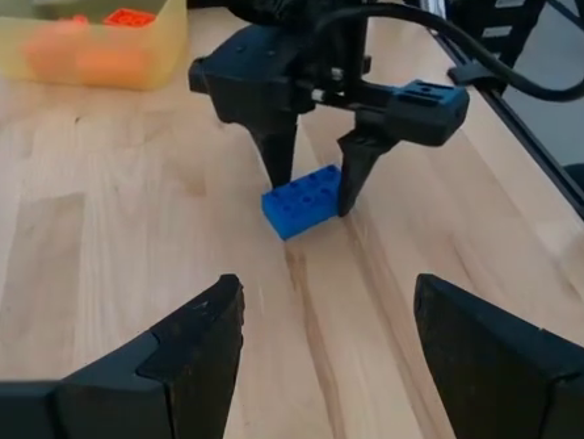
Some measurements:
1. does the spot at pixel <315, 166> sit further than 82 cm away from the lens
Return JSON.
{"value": false}
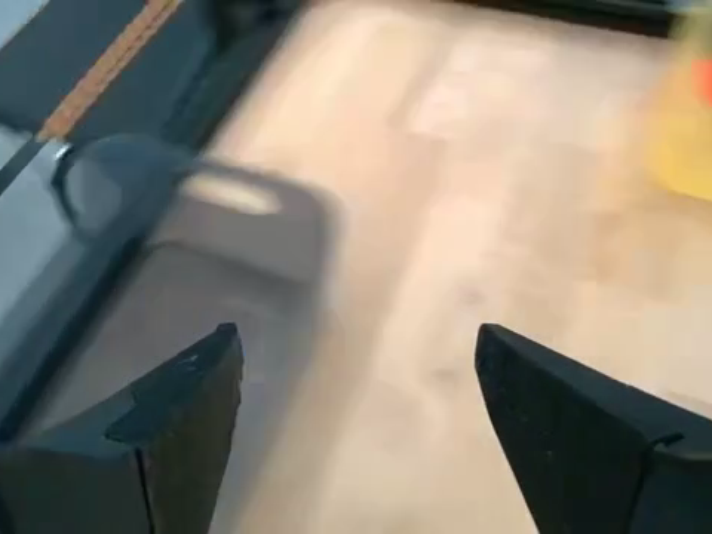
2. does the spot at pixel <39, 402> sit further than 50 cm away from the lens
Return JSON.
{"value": false}
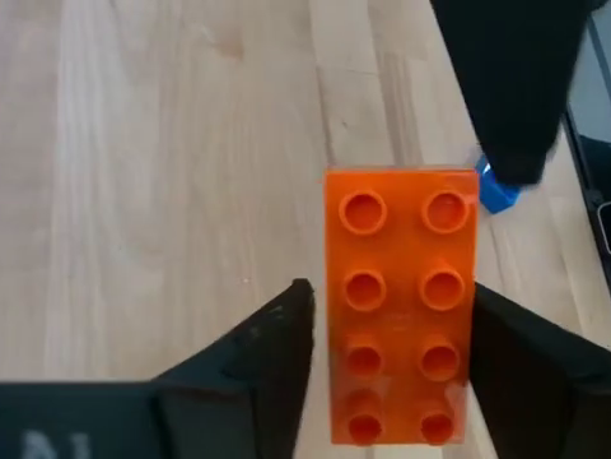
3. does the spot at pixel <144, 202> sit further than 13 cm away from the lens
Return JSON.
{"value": true}
